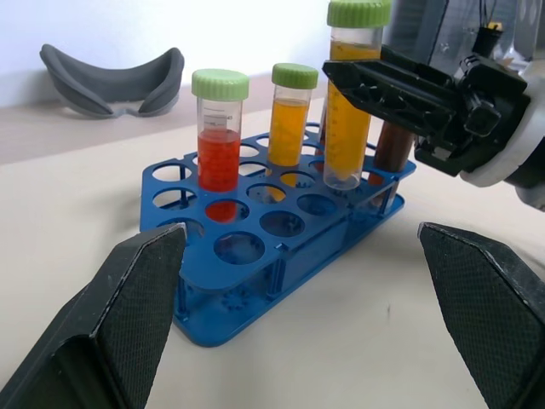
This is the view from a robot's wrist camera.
1. Which is closer: the yellow tube seen at 292,119, the spot at 106,47?
the yellow tube seen at 292,119
2. Estimate the distance between the camera and the spot at 352,175.
24.6 centimetres
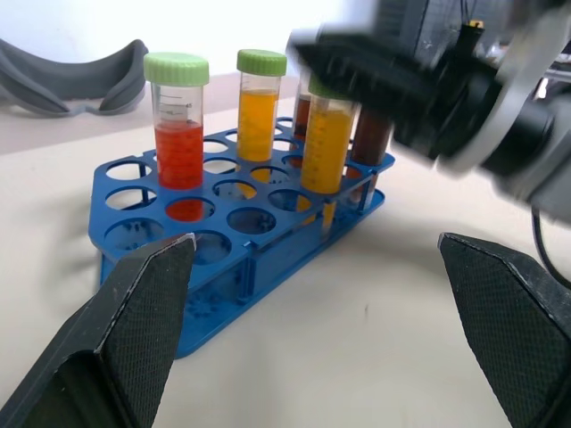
3. Which is closer: the spot at 491,114, the green-capped red tube seen at 177,120?
the spot at 491,114
4. Estimate the distance between the camera and the spot at 476,279.
8.3 centimetres
